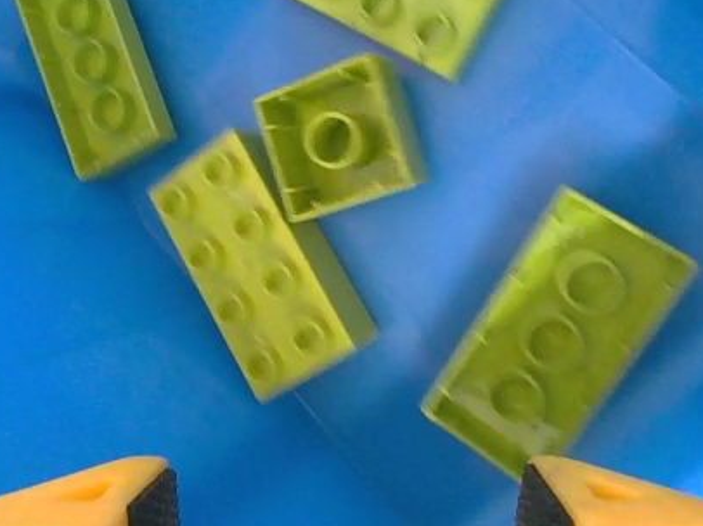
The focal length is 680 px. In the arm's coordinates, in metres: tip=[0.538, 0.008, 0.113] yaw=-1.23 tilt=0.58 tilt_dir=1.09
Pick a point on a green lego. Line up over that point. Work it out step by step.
Green lego: pixel (286, 307)
Spot straight below the gripper: (472, 369)
Gap right in the image: about -0.047 m
Gap up in the image: about 0.012 m
Image right, in the arm's axes = (cos(yaw), sin(yaw)) = (cos(-1.23), sin(-1.23)) = (0.334, -0.942)
Image up, in the arm's axes = (-sin(yaw), cos(yaw)) = (0.942, 0.334)
Move = gap right * image right + gap up * image up = -0.047 * (0.334, -0.942) + 0.012 * (0.942, 0.334) = (-0.004, 0.048) m
Goal = tip + move = (0.538, 0.008) + (-0.004, 0.048) = (0.534, 0.056) m
Length of the move = sqrt((-0.004)^2 + 0.048^2) = 0.048 m
Already lined up (within 0.02 m)? 0.048 >= 0.02, so no
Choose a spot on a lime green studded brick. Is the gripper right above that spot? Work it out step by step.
Lime green studded brick: pixel (97, 73)
Spot straight below the gripper: (472, 369)
Gap right in the image: about -0.110 m
Gap up in the image: about 0.077 m
Image right, in the arm's axes = (cos(yaw), sin(yaw)) = (cos(-1.23), sin(-1.23)) = (0.334, -0.942)
Image up, in the arm's axes = (-sin(yaw), cos(yaw)) = (0.942, 0.334)
Move = gap right * image right + gap up * image up = -0.110 * (0.334, -0.942) + 0.077 * (0.942, 0.334) = (0.036, 0.129) m
Goal = tip + move = (0.538, 0.008) + (0.036, 0.129) = (0.574, 0.137) m
Length of the move = sqrt(0.036^2 + 0.129^2) = 0.134 m
Lined up (within 0.02 m)? 0.134 >= 0.02, so no
